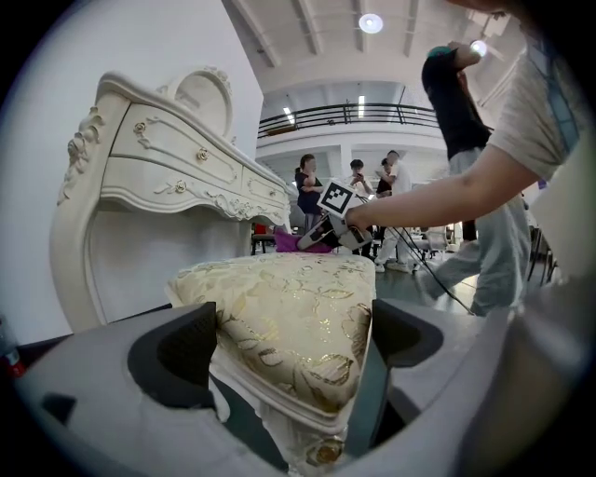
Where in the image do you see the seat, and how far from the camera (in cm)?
[289, 307], 9.0 cm

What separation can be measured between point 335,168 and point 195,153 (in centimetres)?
397.7

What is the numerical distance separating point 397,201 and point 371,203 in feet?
0.18

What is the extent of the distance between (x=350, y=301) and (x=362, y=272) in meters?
0.10

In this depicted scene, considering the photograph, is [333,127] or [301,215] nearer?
[301,215]

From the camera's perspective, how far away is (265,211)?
64.4cm

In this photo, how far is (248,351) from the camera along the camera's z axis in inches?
2.52

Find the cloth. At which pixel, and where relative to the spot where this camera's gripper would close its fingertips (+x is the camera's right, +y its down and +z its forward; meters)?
[287,242], offset (-0.037, -0.036, 0.242)

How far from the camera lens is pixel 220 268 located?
0.16m

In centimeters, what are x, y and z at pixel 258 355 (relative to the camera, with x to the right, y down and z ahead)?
(-2.2, 6.5, 6.1)

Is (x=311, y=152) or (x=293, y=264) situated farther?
(x=311, y=152)

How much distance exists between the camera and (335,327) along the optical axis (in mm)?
74

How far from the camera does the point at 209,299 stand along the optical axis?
0.336 feet

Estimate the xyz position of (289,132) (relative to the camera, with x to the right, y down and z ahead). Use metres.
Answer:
(-0.226, -2.410, 2.852)

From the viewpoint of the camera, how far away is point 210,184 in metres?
0.35

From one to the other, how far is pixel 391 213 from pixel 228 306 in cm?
31.0

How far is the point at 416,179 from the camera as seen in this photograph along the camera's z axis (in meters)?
3.10

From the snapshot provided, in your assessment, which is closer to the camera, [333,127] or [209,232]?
[209,232]

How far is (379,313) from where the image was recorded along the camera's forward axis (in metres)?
0.09
